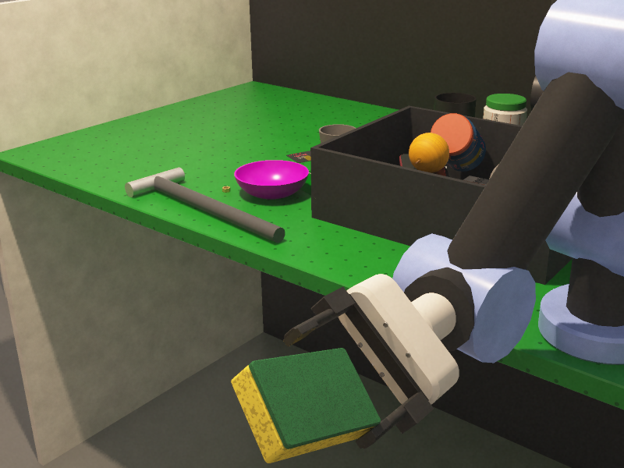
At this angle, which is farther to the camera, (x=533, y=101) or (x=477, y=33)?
(x=477, y=33)

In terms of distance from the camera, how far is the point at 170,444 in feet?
6.623

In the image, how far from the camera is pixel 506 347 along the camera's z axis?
88.0 cm

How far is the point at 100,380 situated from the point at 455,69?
114.6cm

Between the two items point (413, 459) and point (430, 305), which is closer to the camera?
point (430, 305)

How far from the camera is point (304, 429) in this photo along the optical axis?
60.2cm

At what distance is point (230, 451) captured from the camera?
6.534ft

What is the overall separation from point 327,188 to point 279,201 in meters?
0.136

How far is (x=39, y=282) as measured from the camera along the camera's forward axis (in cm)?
180.6

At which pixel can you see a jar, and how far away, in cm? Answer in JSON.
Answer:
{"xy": [461, 141], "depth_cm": 129.9}

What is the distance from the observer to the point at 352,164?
123.1cm

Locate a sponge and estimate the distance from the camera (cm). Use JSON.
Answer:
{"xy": [304, 402], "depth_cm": 61.8}

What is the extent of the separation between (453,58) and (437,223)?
707 mm

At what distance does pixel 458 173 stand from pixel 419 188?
12.39 inches

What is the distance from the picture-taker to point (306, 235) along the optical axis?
125.8 centimetres

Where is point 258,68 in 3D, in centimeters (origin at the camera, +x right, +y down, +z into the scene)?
(-14.2, -44.1, 214.7)

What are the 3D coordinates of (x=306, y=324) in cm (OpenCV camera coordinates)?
(-0.5, 7.6, 68.4)

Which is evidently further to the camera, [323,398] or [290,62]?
[290,62]

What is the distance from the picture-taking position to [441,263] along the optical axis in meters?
0.870
